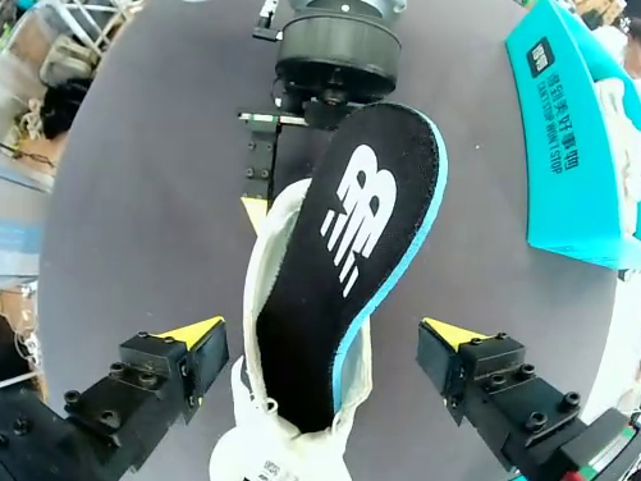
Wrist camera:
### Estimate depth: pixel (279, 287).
I'd estimate 15.0 cm.

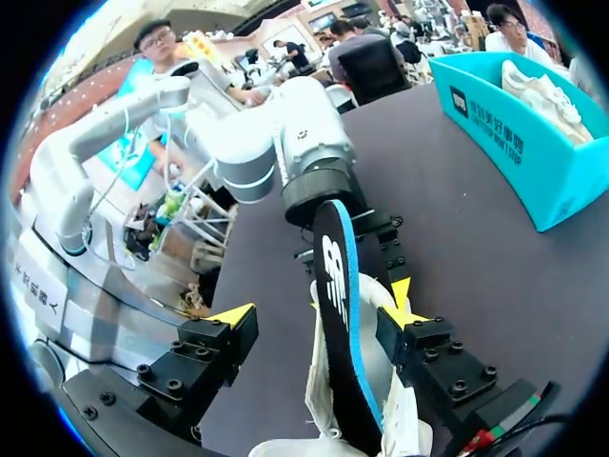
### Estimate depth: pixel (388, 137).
I'd estimate 39.9 cm.

